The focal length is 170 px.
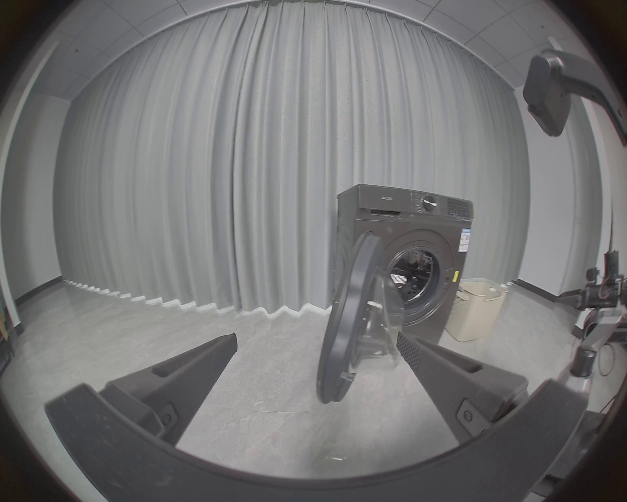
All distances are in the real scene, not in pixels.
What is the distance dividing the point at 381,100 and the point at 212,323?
6.485 ft

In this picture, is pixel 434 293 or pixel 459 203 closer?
pixel 459 203

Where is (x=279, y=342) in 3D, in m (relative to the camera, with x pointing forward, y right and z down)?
(0.914, -0.190, 0.537)

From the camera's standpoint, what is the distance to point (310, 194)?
1.058 m

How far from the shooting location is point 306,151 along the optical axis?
99.7 cm

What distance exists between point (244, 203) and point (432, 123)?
153.8 centimetres

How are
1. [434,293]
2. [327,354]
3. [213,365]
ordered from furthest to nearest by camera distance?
1. [434,293]
2. [327,354]
3. [213,365]

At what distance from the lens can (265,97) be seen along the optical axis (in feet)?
2.762

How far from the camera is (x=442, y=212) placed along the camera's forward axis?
1.891 feet

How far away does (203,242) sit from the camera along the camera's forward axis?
3.449 feet

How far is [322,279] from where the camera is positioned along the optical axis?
1182 mm

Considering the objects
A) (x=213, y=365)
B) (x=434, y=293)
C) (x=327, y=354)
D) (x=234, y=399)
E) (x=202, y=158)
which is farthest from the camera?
(x=202, y=158)

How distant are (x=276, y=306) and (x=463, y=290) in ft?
4.140

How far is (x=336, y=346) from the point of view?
0.248 m

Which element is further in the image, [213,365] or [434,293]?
[434,293]

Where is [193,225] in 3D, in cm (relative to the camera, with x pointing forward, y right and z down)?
(101.3, -81.2, -16.8)

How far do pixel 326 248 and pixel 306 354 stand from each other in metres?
0.661

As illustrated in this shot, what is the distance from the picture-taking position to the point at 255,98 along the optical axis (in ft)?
2.786

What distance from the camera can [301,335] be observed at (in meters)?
0.982

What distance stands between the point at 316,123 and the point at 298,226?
0.692 meters

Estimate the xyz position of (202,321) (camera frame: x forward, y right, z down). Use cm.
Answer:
(101.7, -77.4, 50.3)

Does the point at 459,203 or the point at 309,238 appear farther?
the point at 309,238

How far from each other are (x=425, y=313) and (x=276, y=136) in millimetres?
1321
